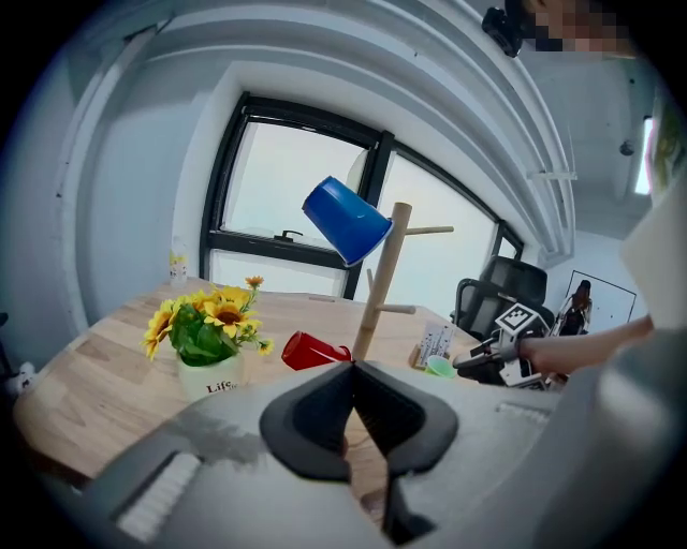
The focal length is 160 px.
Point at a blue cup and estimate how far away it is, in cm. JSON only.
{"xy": [346, 221], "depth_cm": 14.1}
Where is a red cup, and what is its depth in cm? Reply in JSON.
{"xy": [310, 351], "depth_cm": 19.0}
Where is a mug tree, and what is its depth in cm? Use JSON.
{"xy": [384, 268], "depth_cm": 18.5}
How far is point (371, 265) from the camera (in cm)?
113.4
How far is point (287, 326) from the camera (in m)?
0.464
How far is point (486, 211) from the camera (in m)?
1.293
